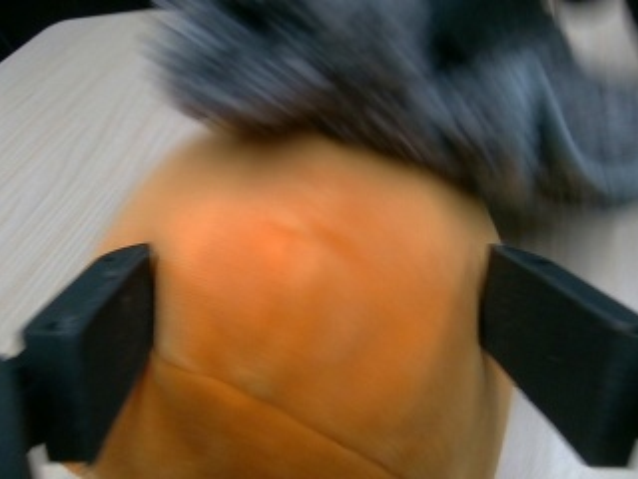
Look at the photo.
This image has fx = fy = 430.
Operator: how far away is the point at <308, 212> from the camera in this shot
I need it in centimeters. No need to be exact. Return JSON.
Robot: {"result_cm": 8}
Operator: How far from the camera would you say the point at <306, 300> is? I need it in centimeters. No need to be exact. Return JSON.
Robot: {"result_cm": 8}
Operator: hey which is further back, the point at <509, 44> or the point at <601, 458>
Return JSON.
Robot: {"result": "point at <509, 44>"}
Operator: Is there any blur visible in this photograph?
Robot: Yes, parts of the photograph are visibly blurred.
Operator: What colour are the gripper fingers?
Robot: The gripper fingers are black.
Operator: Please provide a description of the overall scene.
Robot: A soft, rounded orange object with a visible seam occupies the centre of the view, positioned between two dark gripper fingers. A blurred, dark grey furry item appears at the top, extending towards the right. A pale surface with a faint linear grain lies beneath them.
